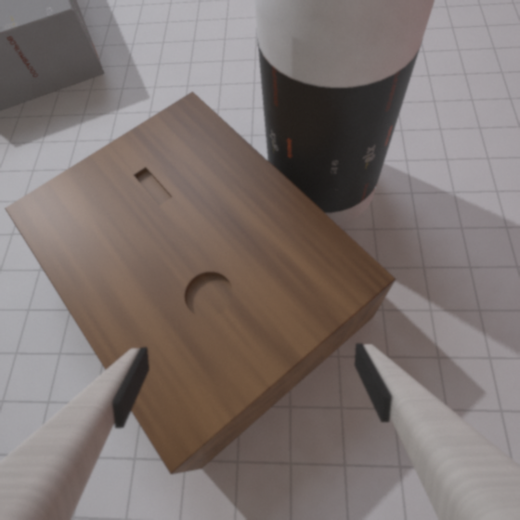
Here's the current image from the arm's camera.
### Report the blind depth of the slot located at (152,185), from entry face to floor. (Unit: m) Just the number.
0.003

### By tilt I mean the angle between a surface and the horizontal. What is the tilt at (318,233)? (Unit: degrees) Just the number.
0

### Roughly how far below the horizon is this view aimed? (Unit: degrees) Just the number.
64

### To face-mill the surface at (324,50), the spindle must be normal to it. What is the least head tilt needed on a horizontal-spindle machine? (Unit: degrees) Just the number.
0

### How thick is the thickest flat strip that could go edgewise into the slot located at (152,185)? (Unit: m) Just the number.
0.007

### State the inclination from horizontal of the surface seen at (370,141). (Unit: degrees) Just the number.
90

